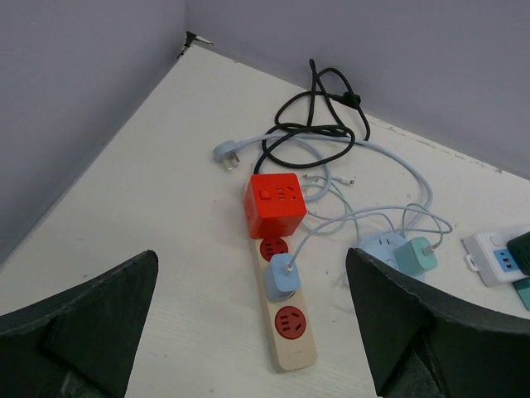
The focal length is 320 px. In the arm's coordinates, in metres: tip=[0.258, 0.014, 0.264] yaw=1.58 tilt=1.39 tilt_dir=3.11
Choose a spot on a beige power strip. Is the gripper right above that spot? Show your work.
Beige power strip: pixel (294, 352)
Going straight down, the gripper lands at: (216, 339)
Offset right in the image ≈ 0.083 m
Offset up in the image ≈ -0.016 m
Image right, in the arm's axes = (cos(yaw), sin(yaw)) = (cos(1.58), sin(1.58)) = (-0.009, 1.000)
Image up, in the arm's axes = (-sin(yaw), cos(yaw)) = (-1.000, -0.009)
Move = offset right × image right + offset up × image up = 0.083 × (-0.009, 1.000) + (-0.016) × (-1.000, -0.009) = (0.015, 0.083) m
New position = tip + move = (0.258, 0.014) + (0.015, 0.083) = (0.273, 0.097) m
Distance to move = √(0.015² + 0.083²) = 0.084 m
Lined up (within 0.02 m)? 0.084 ≥ 0.02, so no
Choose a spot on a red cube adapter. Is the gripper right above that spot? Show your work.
Red cube adapter: pixel (276, 206)
Going straight down, the gripper lands at: (216, 339)
Offset right in the image ≈ 0.051 m
Offset up in the image ≈ 0.129 m
Image right, in the arm's axes = (cos(yaw), sin(yaw)) = (cos(1.58), sin(1.58)) = (-0.009, 1.000)
Image up, in the arm's axes = (-sin(yaw), cos(yaw)) = (-1.000, -0.009)
Move = offset right × image right + offset up × image up = 0.051 × (-0.009, 1.000) + 0.129 × (-1.000, -0.009) = (-0.129, 0.050) m
New position = tip + move = (0.258, 0.014) + (-0.129, 0.050) = (0.129, 0.064) m
Distance to move = √((-0.129)² + 0.050²) = 0.138 m
Lined up (within 0.02 m)? 0.138 ≥ 0.02, so no
